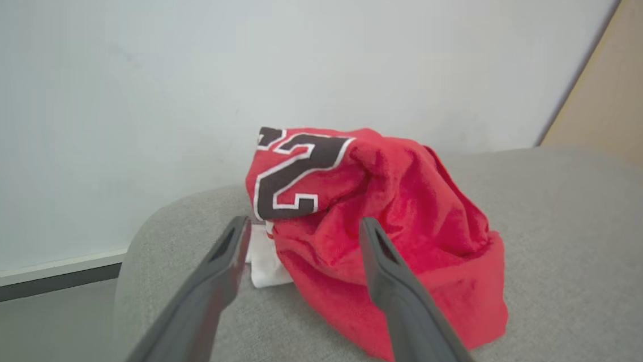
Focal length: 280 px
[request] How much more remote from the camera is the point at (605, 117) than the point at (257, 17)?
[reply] It's 36.4cm deeper.
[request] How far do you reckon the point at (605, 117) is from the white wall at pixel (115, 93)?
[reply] I'd say 121.4cm.
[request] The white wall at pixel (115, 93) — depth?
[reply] The white wall at pixel (115, 93) sits about 40.7cm away.
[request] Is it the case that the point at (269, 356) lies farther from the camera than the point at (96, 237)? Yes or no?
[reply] No
